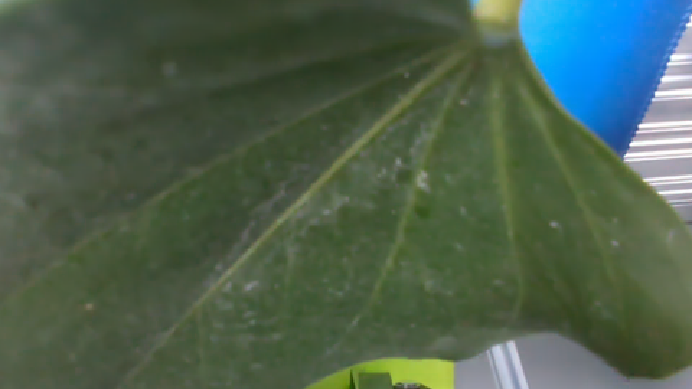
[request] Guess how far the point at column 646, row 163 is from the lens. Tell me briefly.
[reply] 64.9 cm from the camera.
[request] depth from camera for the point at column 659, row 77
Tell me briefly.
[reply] Somewhere near 56.0 cm.
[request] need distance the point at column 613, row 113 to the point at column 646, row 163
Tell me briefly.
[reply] Around 9.4 cm.
